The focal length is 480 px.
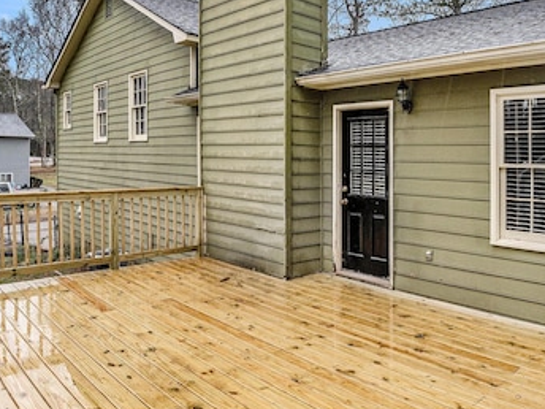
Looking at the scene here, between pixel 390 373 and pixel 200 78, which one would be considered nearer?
pixel 390 373

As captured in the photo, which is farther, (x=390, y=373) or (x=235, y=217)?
(x=235, y=217)

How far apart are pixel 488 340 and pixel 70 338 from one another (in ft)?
10.3

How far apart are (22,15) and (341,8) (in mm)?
20838

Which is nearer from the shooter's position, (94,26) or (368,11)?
(94,26)

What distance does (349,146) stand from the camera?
538cm

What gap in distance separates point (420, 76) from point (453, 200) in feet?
3.96

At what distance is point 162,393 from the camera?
2.97 meters

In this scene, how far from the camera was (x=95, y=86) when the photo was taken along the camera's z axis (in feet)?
33.7

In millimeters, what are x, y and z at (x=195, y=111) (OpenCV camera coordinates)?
(-1148, -1436, 7417)

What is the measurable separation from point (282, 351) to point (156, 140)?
572 cm

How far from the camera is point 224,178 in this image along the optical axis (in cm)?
637

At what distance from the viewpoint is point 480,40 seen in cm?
419

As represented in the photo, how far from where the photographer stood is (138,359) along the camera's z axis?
11.4 feet

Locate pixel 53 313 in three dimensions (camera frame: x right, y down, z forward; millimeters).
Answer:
(-1873, 917, 4505)

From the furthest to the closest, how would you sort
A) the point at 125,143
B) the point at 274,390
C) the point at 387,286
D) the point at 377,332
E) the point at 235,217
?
the point at 125,143, the point at 235,217, the point at 387,286, the point at 377,332, the point at 274,390

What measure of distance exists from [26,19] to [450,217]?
28.4 m

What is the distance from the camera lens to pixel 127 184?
9.41m

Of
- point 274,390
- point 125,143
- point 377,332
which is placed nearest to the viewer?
point 274,390

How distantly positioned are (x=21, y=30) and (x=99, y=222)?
858 inches

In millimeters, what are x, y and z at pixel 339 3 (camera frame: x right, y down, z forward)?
(1967, -5817, 13342)

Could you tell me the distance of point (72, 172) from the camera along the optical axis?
11.6 m

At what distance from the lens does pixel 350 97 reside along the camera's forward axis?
5198mm
